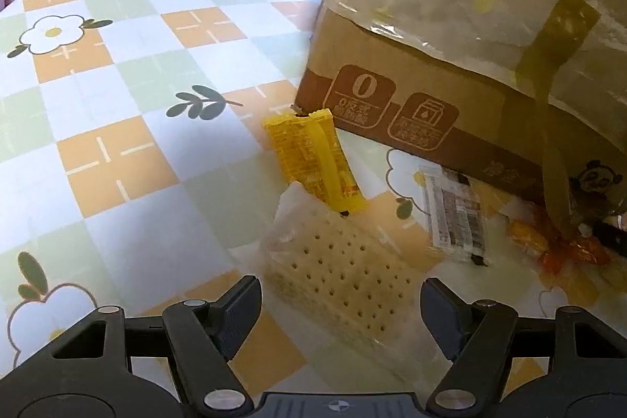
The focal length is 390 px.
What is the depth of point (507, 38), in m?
0.186
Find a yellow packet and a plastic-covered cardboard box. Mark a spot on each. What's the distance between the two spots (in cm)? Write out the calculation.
Yellow packet: pixel (316, 162), depth ≈ 21.9 cm
Plastic-covered cardboard box: pixel (426, 109), depth ≈ 23.6 cm
Difference across the image ≈ 7.5 cm
Depth difference = 23.6 - 21.9 = 1.7 cm
Total distance = sqrt(difference across the image^2 + depth difference^2) = sqrt(7.5^2 + 1.7^2) = 7.7 cm
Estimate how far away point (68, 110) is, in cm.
18.7
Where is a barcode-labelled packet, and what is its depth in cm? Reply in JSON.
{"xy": [455, 217], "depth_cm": 24.9}
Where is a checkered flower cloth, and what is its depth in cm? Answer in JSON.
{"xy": [86, 151], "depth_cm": 17.8}
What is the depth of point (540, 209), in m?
0.289
